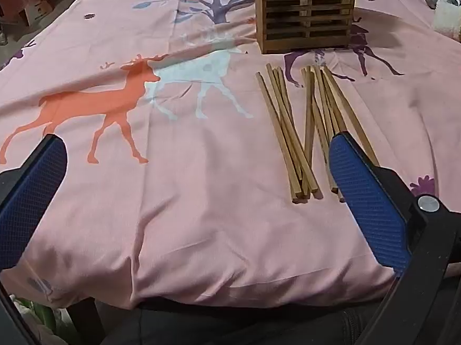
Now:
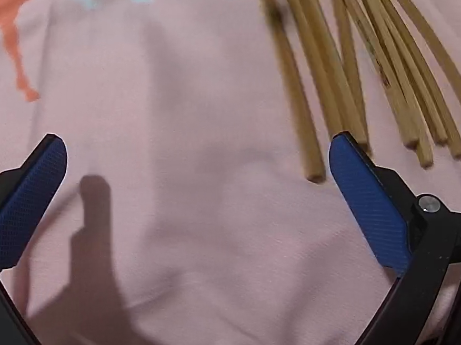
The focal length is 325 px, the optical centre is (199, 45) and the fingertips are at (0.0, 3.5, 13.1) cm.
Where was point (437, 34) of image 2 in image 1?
[367, 134]
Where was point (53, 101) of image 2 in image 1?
[155, 164]
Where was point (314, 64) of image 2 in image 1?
[291, 151]
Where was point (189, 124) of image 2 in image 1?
[224, 175]
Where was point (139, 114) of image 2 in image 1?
[200, 171]
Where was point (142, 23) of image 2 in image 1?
[201, 129]
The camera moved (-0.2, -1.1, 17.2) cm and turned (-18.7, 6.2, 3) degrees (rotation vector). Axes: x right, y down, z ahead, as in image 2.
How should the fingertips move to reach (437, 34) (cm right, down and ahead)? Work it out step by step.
Same point in image 1: (367, 134)
Lens distortion: too large to triangulate
Estimated depth ≈ 16.6 cm
Right of the camera ≈ 15.2 cm
Down from the camera ≈ -0.7 cm
From the fingertips = (right, down, depth) − fingertips = (15.2, -0.7, 16.6) − (0.0, 3.5, 13.1) = (15.2, -4.2, 3.5) cm
Would the fingertips close on that exact spot? no
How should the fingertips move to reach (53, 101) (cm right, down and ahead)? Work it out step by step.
Same point in image 1: (155, 164)
Lens distortion: too large to triangulate
Estimated depth ≈ 14.7 cm
Right of the camera ≈ -7.2 cm
Down from the camera ≈ 2.8 cm
From the fingertips = (right, down, depth) − fingertips = (-7.2, 2.8, 14.7) − (0.0, 3.5, 13.1) = (-7.2, -0.7, 1.6) cm
Would the fingertips close on that exact spot? no
